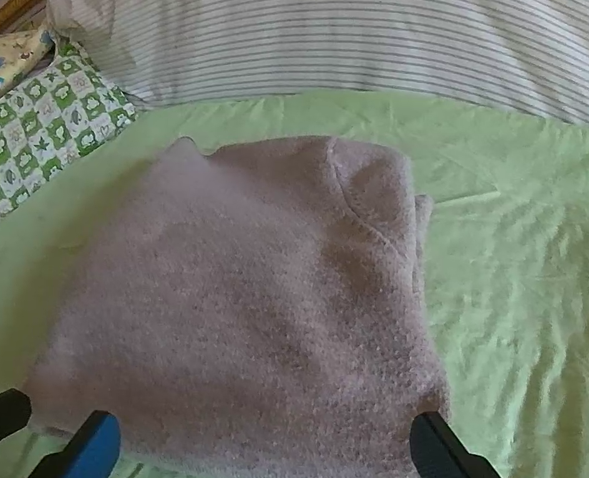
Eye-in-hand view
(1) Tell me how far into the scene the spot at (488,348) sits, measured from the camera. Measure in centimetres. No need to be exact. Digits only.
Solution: 20
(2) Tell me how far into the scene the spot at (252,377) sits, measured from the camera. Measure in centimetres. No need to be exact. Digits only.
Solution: 14
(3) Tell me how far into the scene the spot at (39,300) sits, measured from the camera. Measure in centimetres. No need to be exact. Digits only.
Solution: 29
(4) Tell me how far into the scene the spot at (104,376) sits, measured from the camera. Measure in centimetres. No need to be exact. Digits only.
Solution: 16
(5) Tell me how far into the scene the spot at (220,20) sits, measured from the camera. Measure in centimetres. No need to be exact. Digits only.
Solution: 42
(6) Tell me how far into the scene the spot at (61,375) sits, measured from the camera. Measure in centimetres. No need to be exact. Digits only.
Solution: 16
